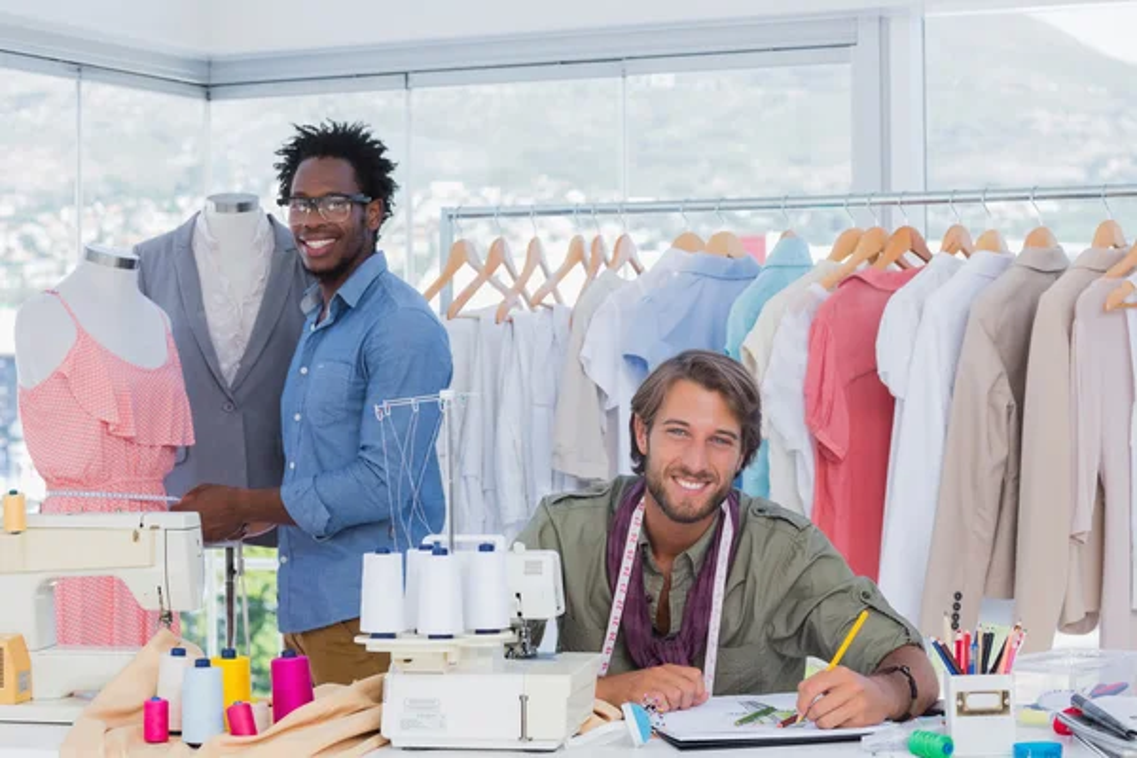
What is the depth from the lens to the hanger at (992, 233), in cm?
416.0
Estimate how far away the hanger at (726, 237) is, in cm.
438.3
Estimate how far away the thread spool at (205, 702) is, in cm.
235.0
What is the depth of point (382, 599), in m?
2.324
